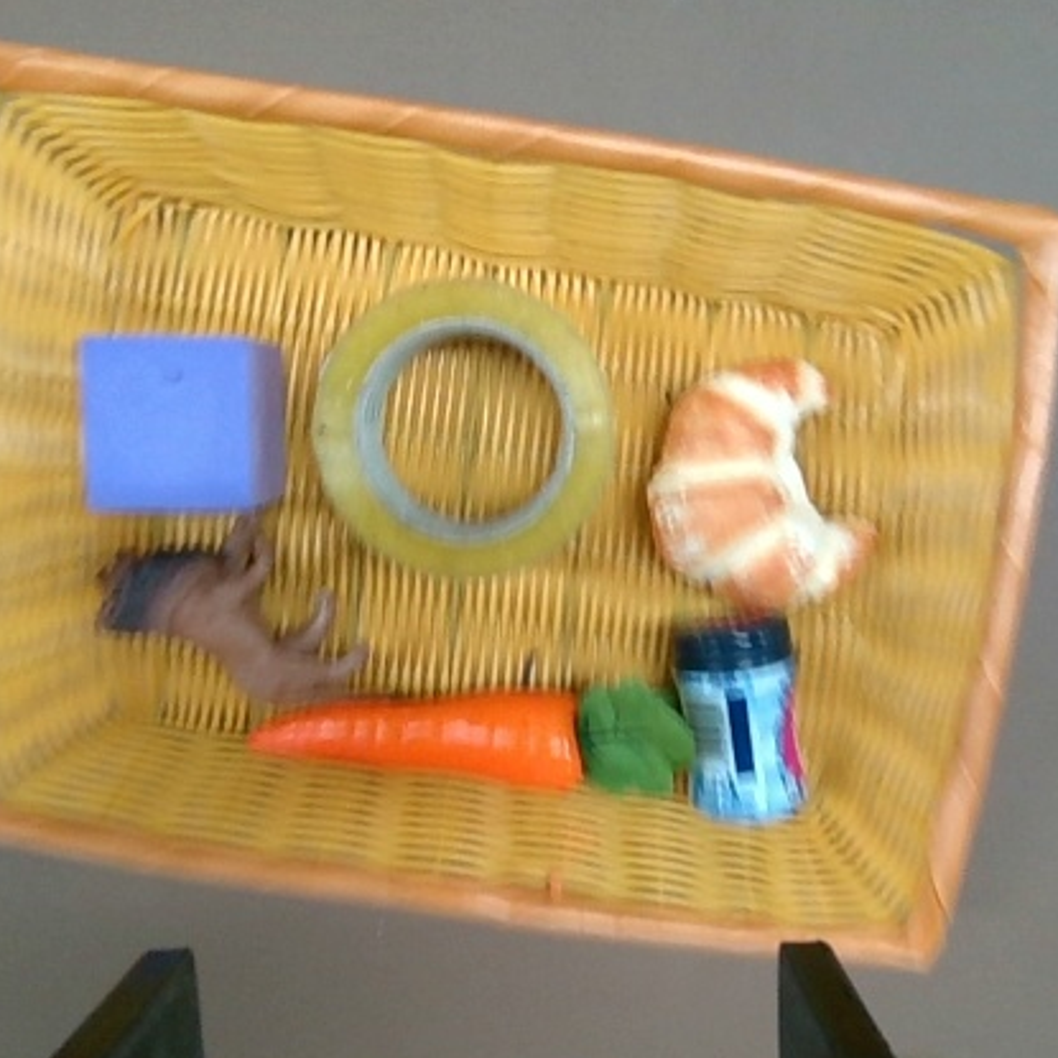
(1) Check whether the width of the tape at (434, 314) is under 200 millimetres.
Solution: yes
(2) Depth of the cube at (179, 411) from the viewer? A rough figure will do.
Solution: approx. 352 millimetres
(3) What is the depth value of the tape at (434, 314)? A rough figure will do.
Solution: approx. 364 millimetres
